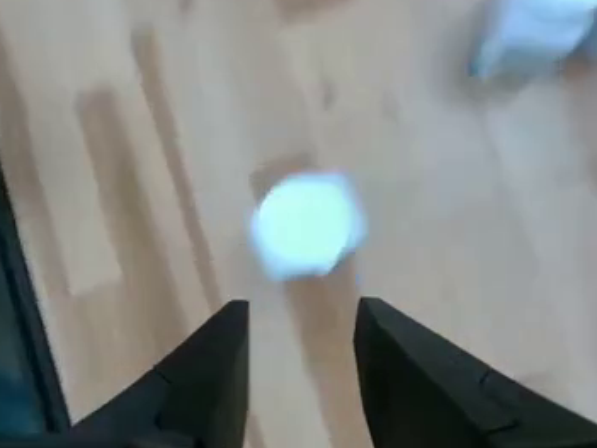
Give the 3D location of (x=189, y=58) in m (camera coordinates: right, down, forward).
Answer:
(-0.064, -0.097, 0.322)

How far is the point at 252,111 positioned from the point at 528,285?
0.18m

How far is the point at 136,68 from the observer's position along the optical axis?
1.058 feet

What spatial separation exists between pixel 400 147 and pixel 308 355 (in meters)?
0.13

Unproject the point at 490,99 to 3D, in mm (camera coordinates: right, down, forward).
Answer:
(105, -68, 315)

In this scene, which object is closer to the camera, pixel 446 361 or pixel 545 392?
pixel 446 361

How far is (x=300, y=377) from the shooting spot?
1.011 feet

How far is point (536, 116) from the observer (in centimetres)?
31.3

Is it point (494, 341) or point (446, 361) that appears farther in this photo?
point (494, 341)

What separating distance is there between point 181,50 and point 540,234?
226 millimetres

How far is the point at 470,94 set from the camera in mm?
315

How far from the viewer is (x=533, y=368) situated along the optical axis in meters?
0.30

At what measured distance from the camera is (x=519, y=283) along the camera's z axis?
30.8cm

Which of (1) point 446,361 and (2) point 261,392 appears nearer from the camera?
(1) point 446,361

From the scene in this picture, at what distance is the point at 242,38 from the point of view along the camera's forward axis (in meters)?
0.32

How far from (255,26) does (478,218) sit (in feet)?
0.55

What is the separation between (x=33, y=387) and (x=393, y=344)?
0.972ft

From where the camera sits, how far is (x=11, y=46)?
0.33m

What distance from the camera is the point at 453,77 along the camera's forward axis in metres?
0.32

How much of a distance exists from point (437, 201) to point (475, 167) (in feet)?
0.09

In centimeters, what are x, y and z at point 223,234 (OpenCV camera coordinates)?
(-4.3, 0.6, 31.5)
